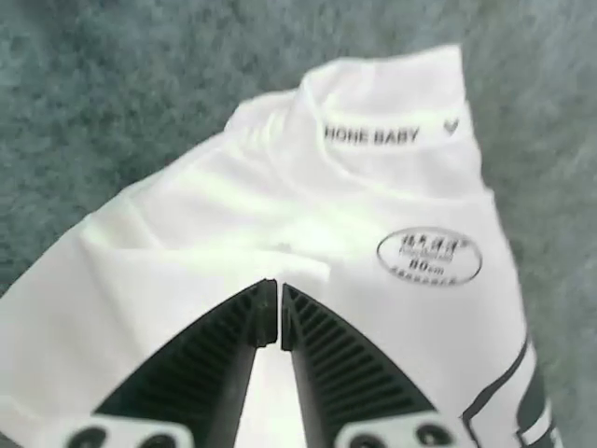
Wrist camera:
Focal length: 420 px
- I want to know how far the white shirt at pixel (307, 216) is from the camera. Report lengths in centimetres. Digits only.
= 14.2
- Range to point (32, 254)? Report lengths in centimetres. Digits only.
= 15.0
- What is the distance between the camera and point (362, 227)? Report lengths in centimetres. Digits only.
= 14.3
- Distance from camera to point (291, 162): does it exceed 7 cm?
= Yes.
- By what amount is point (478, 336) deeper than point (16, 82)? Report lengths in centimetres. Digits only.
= 2.4
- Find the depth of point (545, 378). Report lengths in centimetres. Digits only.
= 18.6
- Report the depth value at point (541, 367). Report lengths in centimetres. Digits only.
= 18.4
